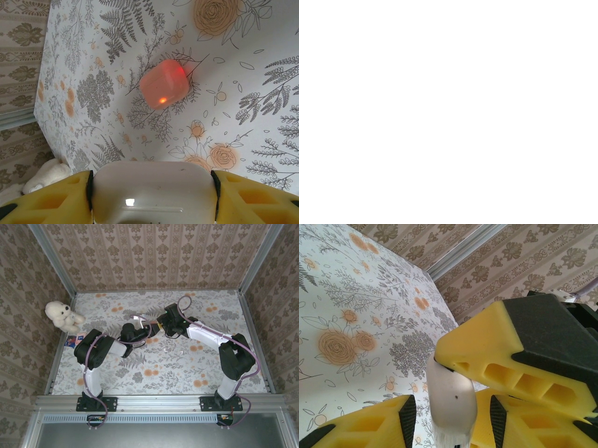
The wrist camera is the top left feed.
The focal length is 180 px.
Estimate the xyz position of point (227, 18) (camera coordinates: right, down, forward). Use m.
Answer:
(0.065, -0.080, 0.154)

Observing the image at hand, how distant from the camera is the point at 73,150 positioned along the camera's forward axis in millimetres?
473

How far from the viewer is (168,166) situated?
0.083m

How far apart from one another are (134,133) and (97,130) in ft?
0.360

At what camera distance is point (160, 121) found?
237 millimetres

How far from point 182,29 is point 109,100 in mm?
170

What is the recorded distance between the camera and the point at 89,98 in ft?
1.127

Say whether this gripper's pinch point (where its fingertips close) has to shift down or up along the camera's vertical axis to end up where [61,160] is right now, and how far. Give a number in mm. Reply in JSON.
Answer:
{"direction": "down", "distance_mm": 117}

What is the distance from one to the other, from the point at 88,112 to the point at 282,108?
317mm

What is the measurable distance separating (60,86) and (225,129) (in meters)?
0.379

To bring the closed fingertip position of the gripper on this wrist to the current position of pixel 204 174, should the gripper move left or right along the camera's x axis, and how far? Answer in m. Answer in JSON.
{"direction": "right", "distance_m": 0.023}

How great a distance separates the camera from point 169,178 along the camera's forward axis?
3.07 inches

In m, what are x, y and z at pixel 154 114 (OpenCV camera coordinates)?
(0.005, 0.003, 0.241)

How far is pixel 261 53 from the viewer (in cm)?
14.4

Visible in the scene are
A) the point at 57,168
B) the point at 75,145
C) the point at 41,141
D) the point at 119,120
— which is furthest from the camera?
the point at 41,141

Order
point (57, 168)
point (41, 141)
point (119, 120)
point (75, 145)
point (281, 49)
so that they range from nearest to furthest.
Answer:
point (281, 49), point (119, 120), point (75, 145), point (57, 168), point (41, 141)

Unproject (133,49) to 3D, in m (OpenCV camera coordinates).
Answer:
(-0.022, -0.081, 0.236)

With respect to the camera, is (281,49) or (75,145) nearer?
(281,49)

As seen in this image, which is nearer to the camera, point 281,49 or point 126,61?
point 281,49

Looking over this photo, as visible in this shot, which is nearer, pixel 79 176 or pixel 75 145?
pixel 79 176

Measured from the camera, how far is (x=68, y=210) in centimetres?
6.1

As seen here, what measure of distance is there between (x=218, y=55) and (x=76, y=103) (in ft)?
1.029

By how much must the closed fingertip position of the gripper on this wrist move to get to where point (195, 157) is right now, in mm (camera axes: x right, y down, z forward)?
(51, 19, 122)

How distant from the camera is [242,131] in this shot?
0.558 ft

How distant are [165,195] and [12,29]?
1.622 feet

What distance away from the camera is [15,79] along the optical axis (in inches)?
20.49

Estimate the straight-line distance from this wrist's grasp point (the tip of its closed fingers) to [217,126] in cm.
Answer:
11.6
